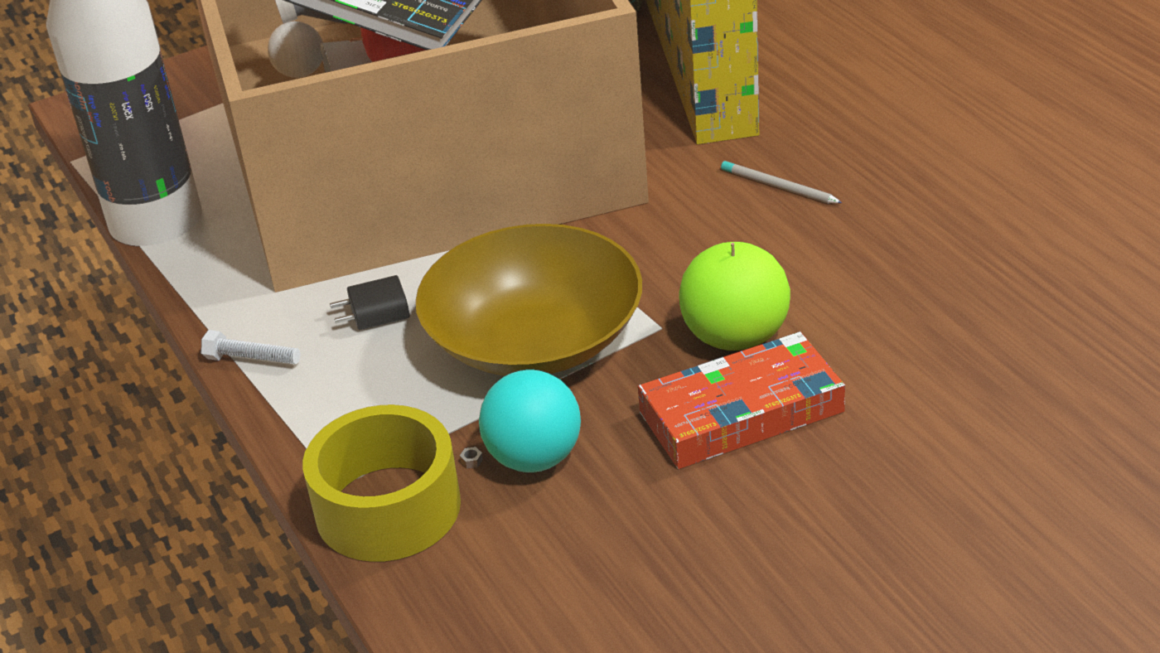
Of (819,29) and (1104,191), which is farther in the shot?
(819,29)

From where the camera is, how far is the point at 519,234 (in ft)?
4.274

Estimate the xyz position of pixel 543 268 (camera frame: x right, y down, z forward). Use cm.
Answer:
(-2.7, -4.3, 130.4)

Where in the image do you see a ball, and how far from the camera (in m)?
(295, 49), 1.477 m

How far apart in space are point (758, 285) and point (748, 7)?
0.936 feet

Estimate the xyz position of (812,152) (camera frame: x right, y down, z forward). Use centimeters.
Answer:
(18.9, -14.2, 142.7)

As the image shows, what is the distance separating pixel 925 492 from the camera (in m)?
1.117

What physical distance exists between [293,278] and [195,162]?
0.216 metres

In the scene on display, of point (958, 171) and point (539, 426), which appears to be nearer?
point (539, 426)

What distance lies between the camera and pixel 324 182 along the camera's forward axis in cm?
129.1

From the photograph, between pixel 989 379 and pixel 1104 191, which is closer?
pixel 989 379

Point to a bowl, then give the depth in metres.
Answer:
(529,297), 1.298 metres

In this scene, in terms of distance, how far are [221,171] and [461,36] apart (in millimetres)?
273

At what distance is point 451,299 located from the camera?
127.6 centimetres

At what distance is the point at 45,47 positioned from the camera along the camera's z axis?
319.3cm

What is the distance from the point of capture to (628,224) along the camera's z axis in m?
1.370

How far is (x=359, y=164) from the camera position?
4.232 feet

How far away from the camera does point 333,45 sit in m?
1.455

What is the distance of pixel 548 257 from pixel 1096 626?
485 mm
